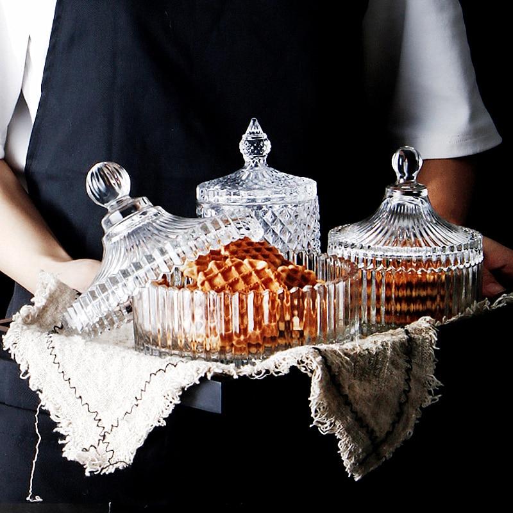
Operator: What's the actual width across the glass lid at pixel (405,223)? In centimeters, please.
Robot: 13.4
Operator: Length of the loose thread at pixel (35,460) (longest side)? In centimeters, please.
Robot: 9.9
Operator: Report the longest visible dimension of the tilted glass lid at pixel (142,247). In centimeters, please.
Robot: 17.3
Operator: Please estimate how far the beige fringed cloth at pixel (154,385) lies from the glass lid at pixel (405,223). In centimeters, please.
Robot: 29.8
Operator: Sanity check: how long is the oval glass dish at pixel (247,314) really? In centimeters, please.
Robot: 18.4
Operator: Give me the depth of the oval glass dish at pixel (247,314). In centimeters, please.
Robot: 113.3
